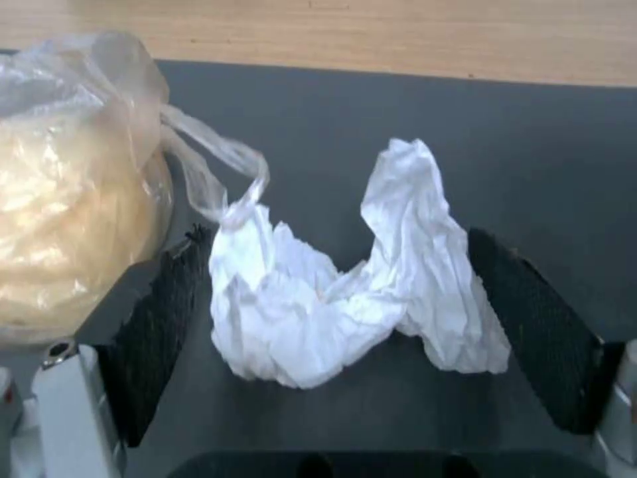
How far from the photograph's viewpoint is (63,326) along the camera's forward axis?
11.4 centimetres

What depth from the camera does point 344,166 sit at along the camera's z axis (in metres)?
0.17

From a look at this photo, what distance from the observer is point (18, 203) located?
0.11 meters

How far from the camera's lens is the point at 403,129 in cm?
19.0

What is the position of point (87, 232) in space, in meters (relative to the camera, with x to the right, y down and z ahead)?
(-0.090, -0.002, 0.122)

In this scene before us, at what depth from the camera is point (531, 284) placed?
0.09 m

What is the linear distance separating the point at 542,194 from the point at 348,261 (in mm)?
103

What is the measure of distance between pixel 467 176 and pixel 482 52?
112mm

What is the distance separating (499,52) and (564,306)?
20.4 cm

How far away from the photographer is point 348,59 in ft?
0.77

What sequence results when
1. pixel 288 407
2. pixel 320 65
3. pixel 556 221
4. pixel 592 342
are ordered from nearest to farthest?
pixel 592 342 → pixel 288 407 → pixel 556 221 → pixel 320 65

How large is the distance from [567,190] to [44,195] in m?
0.23

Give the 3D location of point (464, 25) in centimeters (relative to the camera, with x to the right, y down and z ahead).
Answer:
(11.7, -13.0, 26.1)

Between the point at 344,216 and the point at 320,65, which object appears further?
the point at 320,65

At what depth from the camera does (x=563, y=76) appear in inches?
8.47

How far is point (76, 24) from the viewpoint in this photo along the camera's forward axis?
0.29 meters

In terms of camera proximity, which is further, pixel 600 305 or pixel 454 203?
pixel 454 203

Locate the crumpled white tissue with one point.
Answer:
(332, 312)
